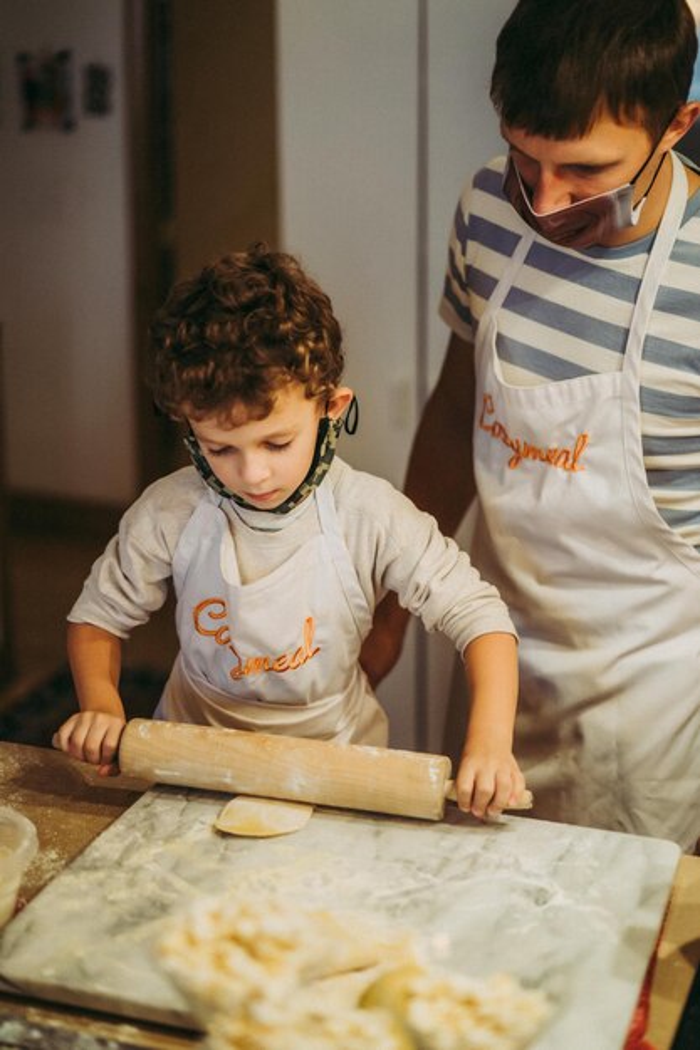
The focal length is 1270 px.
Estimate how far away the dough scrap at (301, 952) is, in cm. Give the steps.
Edges: (181, 995), (401, 935)
Physical size ≈ 14.7 cm
Apparent size = √((401 - 181)² + (995 - 935)²) = 228 px
Distance from the camera = focal length · physical size / apparent size = 1270 · 14.7 / 228 = 81.9 cm
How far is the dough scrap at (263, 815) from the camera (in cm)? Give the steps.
Edges: (217, 815), (306, 824)
Physical size ≈ 7.7 cm
Apparent size = √((306 - 217)² + (824 - 815)²) = 89 px
Distance from the camera = focal length · physical size / apparent size = 1270 · 7.7 / 89 = 109.9 cm
